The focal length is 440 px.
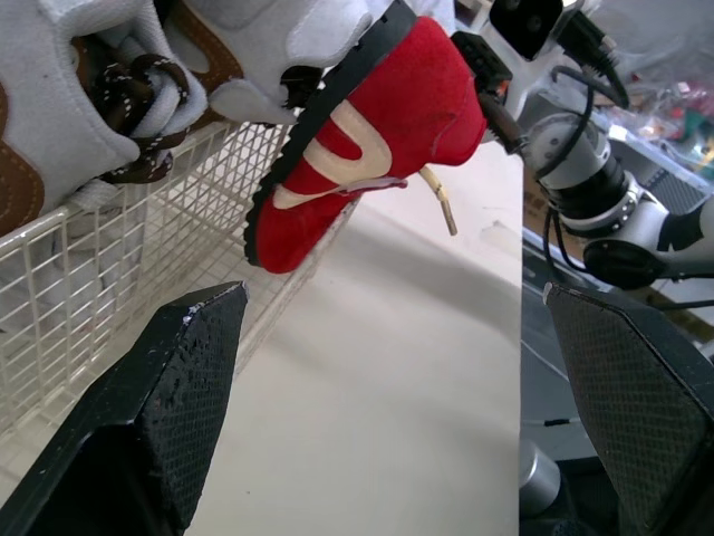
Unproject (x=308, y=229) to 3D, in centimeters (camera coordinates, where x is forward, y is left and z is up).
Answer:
(21.6, 2.5, 1.7)

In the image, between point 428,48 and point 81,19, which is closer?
point 81,19

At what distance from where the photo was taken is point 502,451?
1.027 feet

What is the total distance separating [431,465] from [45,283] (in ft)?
0.783

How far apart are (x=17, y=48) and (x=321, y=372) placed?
240 mm

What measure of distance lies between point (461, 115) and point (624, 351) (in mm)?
121

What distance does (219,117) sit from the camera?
0.173m

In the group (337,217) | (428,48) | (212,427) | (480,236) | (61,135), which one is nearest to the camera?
(212,427)

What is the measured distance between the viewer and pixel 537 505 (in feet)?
1.355

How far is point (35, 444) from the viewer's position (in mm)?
208

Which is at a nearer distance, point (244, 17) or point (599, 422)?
point (599, 422)

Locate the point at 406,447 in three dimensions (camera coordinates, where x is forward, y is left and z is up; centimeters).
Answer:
(28.4, -3.0, -11.9)

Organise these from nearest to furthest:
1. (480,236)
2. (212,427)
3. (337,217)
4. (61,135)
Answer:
(212,427) < (61,135) < (337,217) < (480,236)

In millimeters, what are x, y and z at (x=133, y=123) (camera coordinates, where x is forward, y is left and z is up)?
(124, 64, 40)

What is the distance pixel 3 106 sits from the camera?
3.94 inches

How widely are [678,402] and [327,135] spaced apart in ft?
0.481

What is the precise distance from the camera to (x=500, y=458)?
12.14 inches

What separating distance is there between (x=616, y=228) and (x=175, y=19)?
367mm

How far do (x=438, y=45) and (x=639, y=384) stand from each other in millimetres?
136

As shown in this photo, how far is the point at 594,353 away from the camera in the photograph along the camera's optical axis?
81 millimetres

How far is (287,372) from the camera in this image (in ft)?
0.940

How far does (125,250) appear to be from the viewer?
0.178 meters
